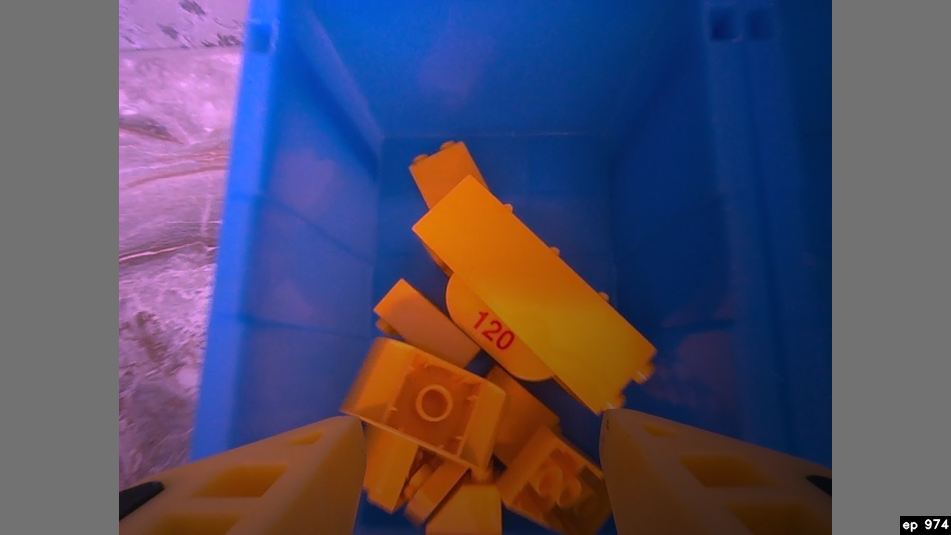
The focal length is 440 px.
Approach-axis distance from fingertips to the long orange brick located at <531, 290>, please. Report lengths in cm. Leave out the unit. 7.2
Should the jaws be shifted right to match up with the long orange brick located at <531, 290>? Yes.
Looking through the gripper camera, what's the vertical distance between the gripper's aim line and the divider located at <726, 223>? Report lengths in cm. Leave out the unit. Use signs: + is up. 3.3
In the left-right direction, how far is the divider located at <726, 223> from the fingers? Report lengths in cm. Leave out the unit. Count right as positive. 6.7
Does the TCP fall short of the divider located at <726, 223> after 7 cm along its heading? No.
